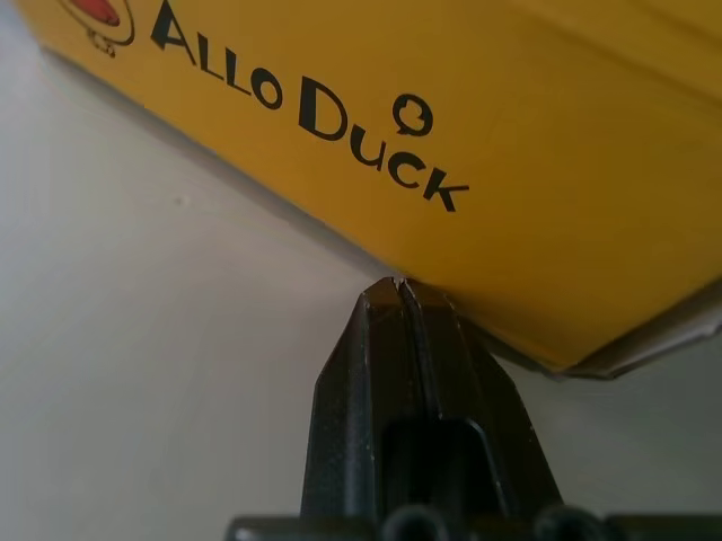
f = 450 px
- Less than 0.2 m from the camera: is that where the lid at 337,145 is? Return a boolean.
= True
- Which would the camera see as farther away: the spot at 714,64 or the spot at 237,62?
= spot at 237,62
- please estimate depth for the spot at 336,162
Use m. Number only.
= 0.081
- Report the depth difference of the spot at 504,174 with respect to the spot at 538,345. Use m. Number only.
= -0.023
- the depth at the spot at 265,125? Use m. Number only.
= 0.084
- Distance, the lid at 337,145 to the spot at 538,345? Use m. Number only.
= 0.054
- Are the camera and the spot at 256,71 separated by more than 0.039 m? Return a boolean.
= True
